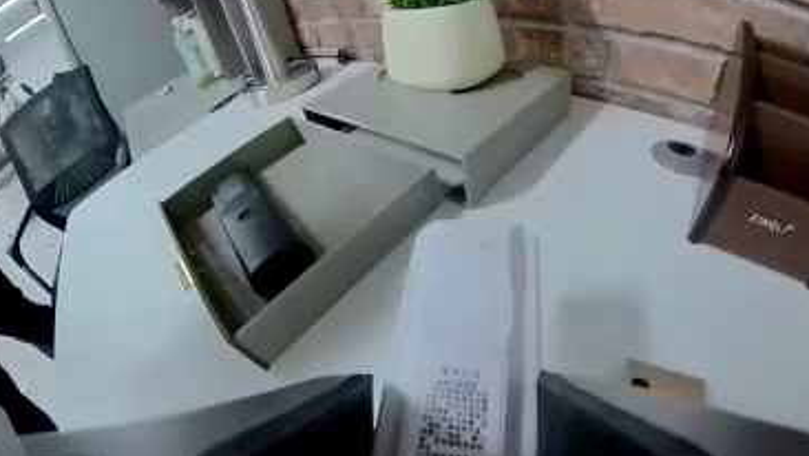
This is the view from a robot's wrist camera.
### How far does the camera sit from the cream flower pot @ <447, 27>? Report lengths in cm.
~27.6 centimetres

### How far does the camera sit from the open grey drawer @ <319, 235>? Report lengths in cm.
~26.2 centimetres

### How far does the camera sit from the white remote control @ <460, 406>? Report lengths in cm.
~8.7 centimetres

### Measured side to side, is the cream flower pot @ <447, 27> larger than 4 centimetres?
yes

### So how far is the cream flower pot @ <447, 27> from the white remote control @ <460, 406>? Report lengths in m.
~0.292 metres

